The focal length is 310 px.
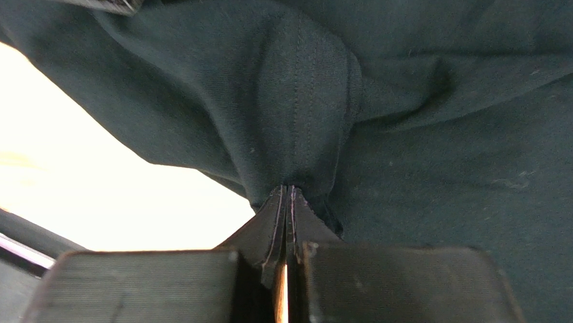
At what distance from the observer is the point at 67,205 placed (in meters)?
0.201

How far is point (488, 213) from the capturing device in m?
0.159

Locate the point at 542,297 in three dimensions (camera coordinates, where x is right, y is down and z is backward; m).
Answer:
(0.141, 0.075, -0.169)

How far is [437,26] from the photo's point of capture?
142 millimetres

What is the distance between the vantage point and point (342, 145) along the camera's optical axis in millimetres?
147

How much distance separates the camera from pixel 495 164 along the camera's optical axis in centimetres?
14.9

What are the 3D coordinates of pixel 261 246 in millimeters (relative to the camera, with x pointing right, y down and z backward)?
(-6, 22, -80)

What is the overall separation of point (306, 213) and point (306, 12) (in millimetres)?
99

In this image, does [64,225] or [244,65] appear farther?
[64,225]

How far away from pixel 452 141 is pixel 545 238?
0.075 metres

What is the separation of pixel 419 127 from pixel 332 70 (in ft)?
0.174

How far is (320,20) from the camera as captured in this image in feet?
0.487

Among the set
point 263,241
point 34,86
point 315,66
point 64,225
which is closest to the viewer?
point 263,241

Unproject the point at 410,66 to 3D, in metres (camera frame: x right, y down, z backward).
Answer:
(0.057, -0.044, -0.143)

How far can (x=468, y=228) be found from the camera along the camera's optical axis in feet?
0.537

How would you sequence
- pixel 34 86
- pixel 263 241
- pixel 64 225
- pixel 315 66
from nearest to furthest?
pixel 263 241
pixel 315 66
pixel 34 86
pixel 64 225

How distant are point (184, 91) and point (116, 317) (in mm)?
127

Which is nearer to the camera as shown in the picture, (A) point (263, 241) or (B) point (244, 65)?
(A) point (263, 241)

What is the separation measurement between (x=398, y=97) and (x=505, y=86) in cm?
4.4

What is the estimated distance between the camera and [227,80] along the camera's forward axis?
13.2 cm

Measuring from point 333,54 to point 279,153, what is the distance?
48mm

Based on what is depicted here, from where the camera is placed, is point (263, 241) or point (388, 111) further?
point (388, 111)

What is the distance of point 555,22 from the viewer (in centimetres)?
13.5
